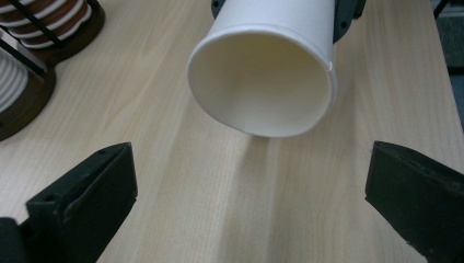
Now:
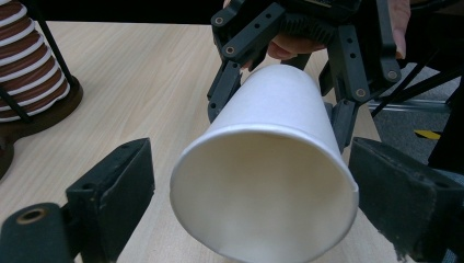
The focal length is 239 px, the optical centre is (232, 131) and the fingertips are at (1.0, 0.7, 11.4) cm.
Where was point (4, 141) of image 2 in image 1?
[46, 65]
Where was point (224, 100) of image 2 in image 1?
out of view
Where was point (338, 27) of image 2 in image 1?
out of view
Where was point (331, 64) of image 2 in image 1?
out of view
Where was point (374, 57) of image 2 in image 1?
out of view
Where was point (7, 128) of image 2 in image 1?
[45, 54]
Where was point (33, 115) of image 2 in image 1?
[64, 39]
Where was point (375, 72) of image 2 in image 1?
out of view
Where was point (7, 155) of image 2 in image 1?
[50, 77]
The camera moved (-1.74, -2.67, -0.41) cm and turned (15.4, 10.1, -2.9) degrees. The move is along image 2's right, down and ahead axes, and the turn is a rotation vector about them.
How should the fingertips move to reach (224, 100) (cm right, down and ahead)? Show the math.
In image 1: out of view, so can't triangulate
Depth ≈ 13.0 cm
Right of the camera = (x - centre x) * depth / focal length = (224 - 232) * 13.0 / 239 = -0.4 cm
Down from the camera = (y - centre y) * depth / focal length = (100 - 131) * 13.0 / 239 = -1.7 cm
Offset = (right, down, depth) - fingertips = (-0.4, -1.7, 13.0) - (1.0, 0.7, 11.4) = (-1.4, -2.4, 1.6) cm
Between the fingers? no
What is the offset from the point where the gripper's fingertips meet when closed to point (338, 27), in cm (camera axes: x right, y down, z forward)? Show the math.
In image 1: out of view, so can't triangulate
Depth ≈ 14.1 cm
Right of the camera ≈ 6.4 cm
Down from the camera ≈ -6.2 cm
Offset = (right, down, depth) - fingertips = (6.4, -6.2, 14.1) - (1.0, 0.7, 11.4) = (5.4, -6.9, 2.7) cm
Between the fingers? no
